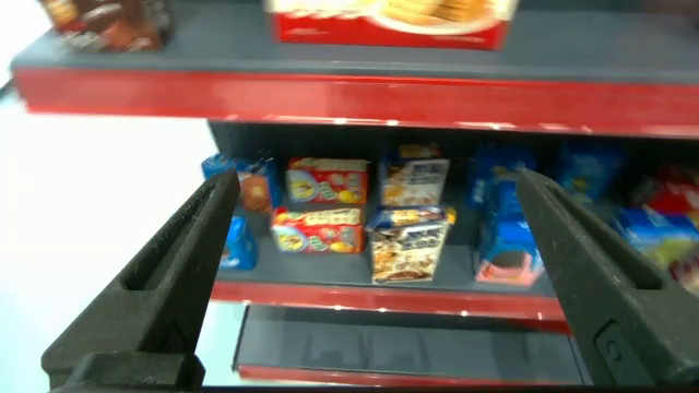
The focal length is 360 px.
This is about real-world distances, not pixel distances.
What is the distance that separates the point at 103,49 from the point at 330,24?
0.176 meters

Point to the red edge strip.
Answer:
[360, 100]

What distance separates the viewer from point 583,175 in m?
0.621

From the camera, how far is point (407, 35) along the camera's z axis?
277mm

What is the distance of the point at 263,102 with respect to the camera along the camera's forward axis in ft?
0.860

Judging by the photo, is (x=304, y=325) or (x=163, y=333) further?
(x=304, y=325)

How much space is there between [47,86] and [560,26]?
0.437m

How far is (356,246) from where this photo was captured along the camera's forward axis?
0.596 meters

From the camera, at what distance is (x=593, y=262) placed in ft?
0.273

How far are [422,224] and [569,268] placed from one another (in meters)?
0.398

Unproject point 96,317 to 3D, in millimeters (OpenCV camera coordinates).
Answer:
(-50, 23, 70)

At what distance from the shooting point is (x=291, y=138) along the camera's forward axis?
690 millimetres

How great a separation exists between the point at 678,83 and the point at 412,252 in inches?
13.45

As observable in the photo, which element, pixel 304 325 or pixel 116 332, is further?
pixel 304 325

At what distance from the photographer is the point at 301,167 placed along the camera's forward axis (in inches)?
25.28

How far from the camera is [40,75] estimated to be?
25.5 cm

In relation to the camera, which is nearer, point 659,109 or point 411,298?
point 659,109

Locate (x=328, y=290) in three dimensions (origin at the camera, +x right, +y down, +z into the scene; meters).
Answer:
(-0.033, 0.147, 0.575)
